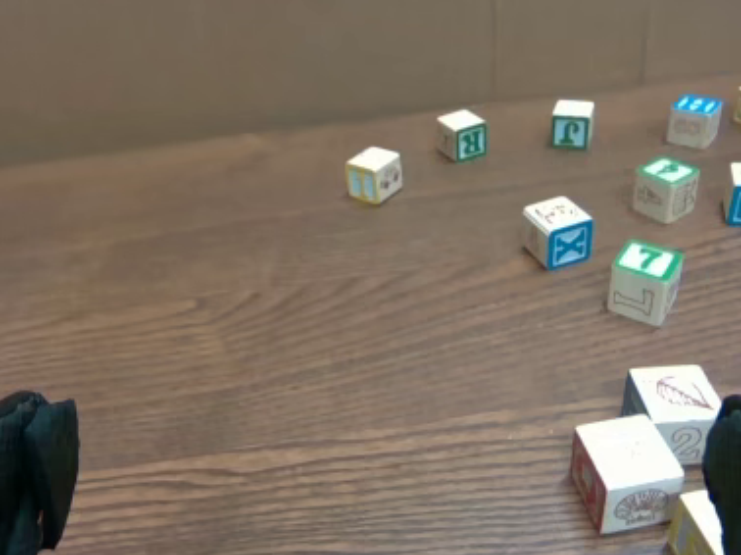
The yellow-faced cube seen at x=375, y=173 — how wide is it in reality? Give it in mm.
The yellow-faced cube seen at x=375, y=173: about 39 millimeters.
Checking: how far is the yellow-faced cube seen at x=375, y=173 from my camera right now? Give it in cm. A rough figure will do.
Somewhere near 46 centimeters.
